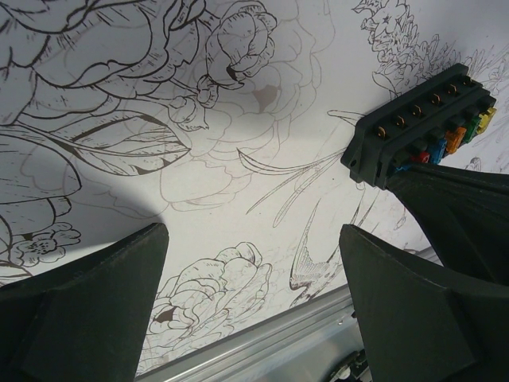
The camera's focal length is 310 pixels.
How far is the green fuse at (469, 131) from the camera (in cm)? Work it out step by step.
Physical size ≈ 1.7 cm
Opposite edges: (466, 142), (475, 117)
Size in the image = √((475 - 466)² + (142 - 117)²) = 27 px
Distance from the camera = focal length × physical size / size in the image = 310 × 1.7 / 27 = 19.5 cm
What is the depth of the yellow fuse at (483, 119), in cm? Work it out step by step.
Physical size ≈ 1.9 cm
Opposite edges: (476, 132), (491, 107)
Size in the image = √((491 - 476)² + (132 - 107)²) = 29 px
Distance from the camera = focal length × physical size / size in the image = 310 × 1.9 / 29 = 20.3 cm
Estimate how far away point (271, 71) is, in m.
0.131
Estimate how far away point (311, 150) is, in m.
0.180
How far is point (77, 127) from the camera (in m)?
0.102
